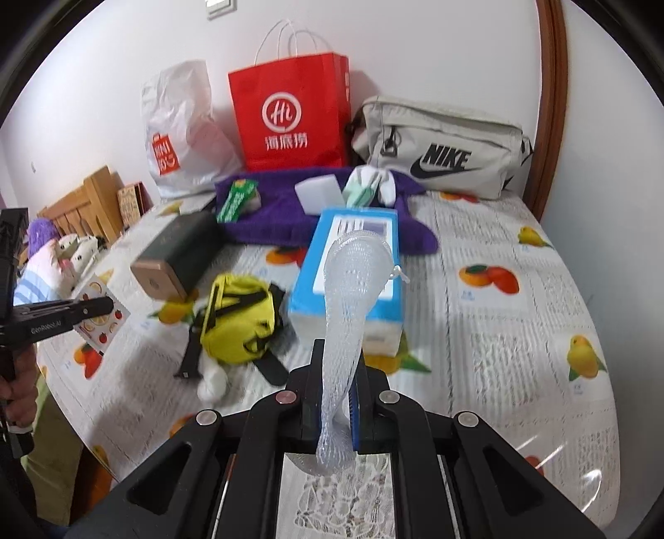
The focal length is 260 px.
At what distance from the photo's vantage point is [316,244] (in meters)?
0.247

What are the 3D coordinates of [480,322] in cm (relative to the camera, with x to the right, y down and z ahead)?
(14.9, 4.2, 23.5)

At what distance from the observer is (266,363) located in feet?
0.712

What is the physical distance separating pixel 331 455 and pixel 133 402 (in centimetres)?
23.9

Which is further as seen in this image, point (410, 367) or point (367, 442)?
point (410, 367)

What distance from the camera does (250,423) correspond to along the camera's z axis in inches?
2.44

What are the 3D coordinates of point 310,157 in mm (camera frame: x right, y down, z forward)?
(-55, -256, 479)

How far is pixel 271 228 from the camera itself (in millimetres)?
326

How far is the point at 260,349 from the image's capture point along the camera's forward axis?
0.702 feet

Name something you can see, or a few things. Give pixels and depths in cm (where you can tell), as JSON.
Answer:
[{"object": "purple towel", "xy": [291, 216]}, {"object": "fruit-print tablecloth", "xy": [519, 332], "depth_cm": 22.0}, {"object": "thin fruit-print sachet", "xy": [105, 327]}]

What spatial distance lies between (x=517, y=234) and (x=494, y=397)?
300 mm

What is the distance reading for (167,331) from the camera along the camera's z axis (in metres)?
0.248

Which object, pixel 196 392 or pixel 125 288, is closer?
pixel 196 392

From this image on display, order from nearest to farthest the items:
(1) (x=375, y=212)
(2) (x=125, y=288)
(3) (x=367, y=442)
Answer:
1. (3) (x=367, y=442)
2. (1) (x=375, y=212)
3. (2) (x=125, y=288)

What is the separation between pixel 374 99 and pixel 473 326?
43.1 centimetres

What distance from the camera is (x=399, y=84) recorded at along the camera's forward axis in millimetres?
436

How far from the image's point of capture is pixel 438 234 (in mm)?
353

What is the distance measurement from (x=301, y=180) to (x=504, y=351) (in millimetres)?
450
